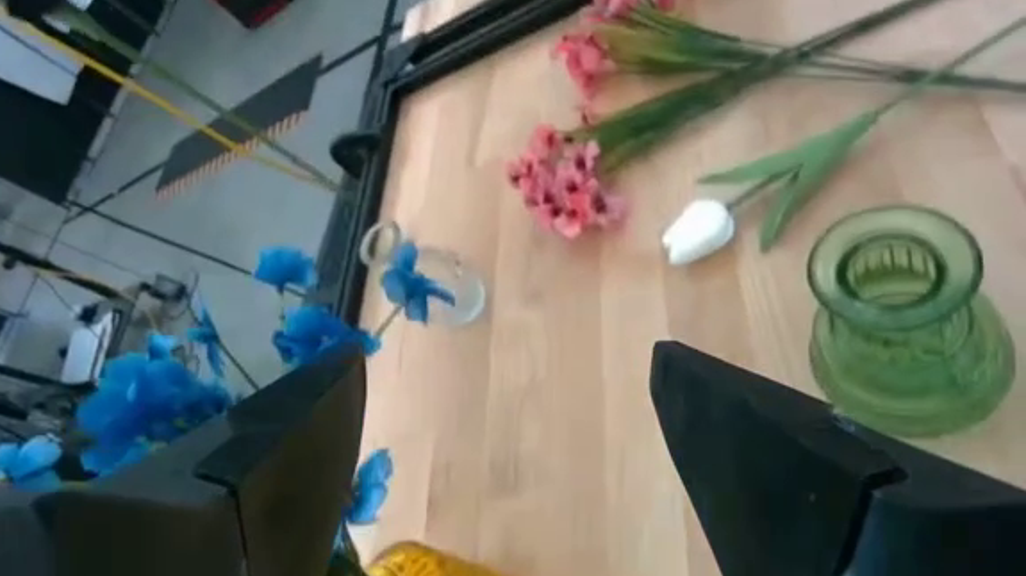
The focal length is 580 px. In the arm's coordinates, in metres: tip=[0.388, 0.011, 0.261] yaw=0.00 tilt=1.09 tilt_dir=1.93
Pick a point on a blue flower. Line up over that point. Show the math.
Blue flower: at (409, 288)
Going straight down, the gripper lands at: (785, 574)
Offset right in the image ≈ -0.078 m
Offset up in the image ≈ 0.087 m
Image right, in the arm's axes = (cos(yaw), sin(yaw)) = (cos(0.00), sin(0.00)) = (1.000, 0.000)
Image up, in the arm's axes = (-sin(yaw), cos(yaw)) = (0.000, 1.000)
Move = offset right × image right + offset up × image up = -0.078 × (1.000, 0.000) + 0.087 × (0.000, 1.000) = (-0.078, 0.087) m
Target = tip + move = (0.388, 0.011) + (-0.078, 0.087) = (0.310, 0.098) m
Length of the move = √((-0.078)² + 0.087²) = 0.117 m
Lined up already (within 0.02 m)? 0.117 ≥ 0.02, so no
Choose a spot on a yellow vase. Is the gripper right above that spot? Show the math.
Yellow vase: at (429, 564)
Going straight down, the gripper lands at: (785, 574)
Offset right in the image ≈ -0.172 m
Offset up in the image ≈ 0.012 m
Image right, in the arm's axes = (cos(yaw), sin(yaw)) = (cos(0.00), sin(0.00)) = (1.000, 0.000)
Image up, in the arm's axes = (-sin(yaw), cos(yaw)) = (0.000, 1.000)
Move = offset right × image right + offset up × image up = -0.172 × (1.000, 0.000) + 0.012 × (0.000, 1.000) = (-0.172, 0.012) m
Target = tip + move = (0.388, 0.011) + (-0.172, 0.012) = (0.216, 0.023) m
Length of the move = √((-0.172)² + 0.012²) = 0.172 m
Lined up (within 0.02 m)? 0.172 ≥ 0.02, so no
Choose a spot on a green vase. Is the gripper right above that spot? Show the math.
Green vase: at (893, 261)
Going straight down, the gripper lands at: (785, 574)
Offset right in the image ≈ 0.084 m
Offset up in the image ≈ 0.079 m
Image right, in the arm's axes = (cos(yaw), sin(yaw)) = (cos(0.00), sin(0.00)) = (1.000, 0.000)
Image up, in the arm's axes = (-sin(yaw), cos(yaw)) = (0.000, 1.000)
Move = offset right × image right + offset up × image up = 0.084 × (1.000, 0.000) + 0.079 × (0.000, 1.000) = (0.084, 0.079) m
Target = tip + move = (0.388, 0.011) + (0.084, 0.079) = (0.472, 0.090) m
Length of the move = √(0.084² + 0.079²) = 0.115 m
Lined up (within 0.02 m)? 0.115 ≥ 0.02, so no
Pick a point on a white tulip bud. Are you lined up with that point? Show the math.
White tulip bud: at (702, 229)
Going straight down, the gripper lands at: (785, 574)
Offset right in the image ≈ 0.016 m, after correcting for the viewing angle (in raw pixels, the point is left of the landing spot)
Offset up in the image ≈ 0.196 m
Image right, in the arm's axes = (cos(yaw), sin(yaw)) = (cos(0.00), sin(0.00)) = (1.000, 0.000)
Image up, in the arm's axes = (-sin(yaw), cos(yaw)) = (0.000, 1.000)
Move = offset right × image right + offset up × image up = 0.016 × (1.000, 0.000) + 0.196 × (0.000, 1.000) = (0.016, 0.196) m
Target = tip + move = (0.388, 0.011) + (0.016, 0.196) = (0.404, 0.207) m
Length of the move = √(0.016² + 0.196²) = 0.197 m
Lined up (within 0.02 m)? 0.197 ≥ 0.02, so no
